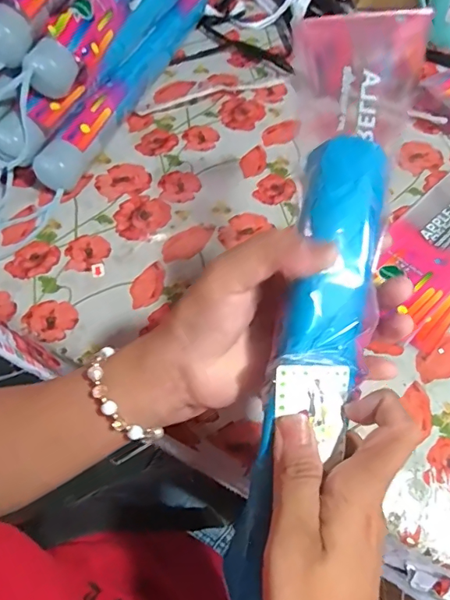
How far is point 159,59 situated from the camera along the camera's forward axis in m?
0.53

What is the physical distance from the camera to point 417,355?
339 millimetres

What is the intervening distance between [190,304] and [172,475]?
320mm

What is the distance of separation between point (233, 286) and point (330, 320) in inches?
1.98

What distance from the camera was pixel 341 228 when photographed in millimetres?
228

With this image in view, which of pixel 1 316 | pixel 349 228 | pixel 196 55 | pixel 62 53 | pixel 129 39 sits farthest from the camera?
pixel 196 55

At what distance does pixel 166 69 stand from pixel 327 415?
0.47 m

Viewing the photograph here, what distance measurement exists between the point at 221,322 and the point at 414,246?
244mm

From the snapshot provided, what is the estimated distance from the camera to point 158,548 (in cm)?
30.8

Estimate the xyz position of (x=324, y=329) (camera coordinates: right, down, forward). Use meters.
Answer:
(0.049, 0.015, 0.222)

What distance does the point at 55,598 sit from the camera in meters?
0.19

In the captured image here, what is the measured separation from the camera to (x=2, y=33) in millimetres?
402

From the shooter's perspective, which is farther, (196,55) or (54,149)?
(196,55)

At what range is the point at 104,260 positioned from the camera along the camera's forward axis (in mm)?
402

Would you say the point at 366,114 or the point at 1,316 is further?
the point at 1,316

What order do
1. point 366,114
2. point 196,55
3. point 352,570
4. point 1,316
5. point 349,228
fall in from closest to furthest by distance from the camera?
point 352,570
point 349,228
point 366,114
point 1,316
point 196,55

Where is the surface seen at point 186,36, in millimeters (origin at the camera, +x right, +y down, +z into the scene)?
(-41, -305, 572)

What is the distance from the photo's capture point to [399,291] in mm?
243

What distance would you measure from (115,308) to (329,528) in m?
0.25

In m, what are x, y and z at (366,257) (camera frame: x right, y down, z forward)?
(0.073, -0.021, 0.232)

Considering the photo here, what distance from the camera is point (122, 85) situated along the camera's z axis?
0.48 m

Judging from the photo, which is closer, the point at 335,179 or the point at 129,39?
the point at 335,179

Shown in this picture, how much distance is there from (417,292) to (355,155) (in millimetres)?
179
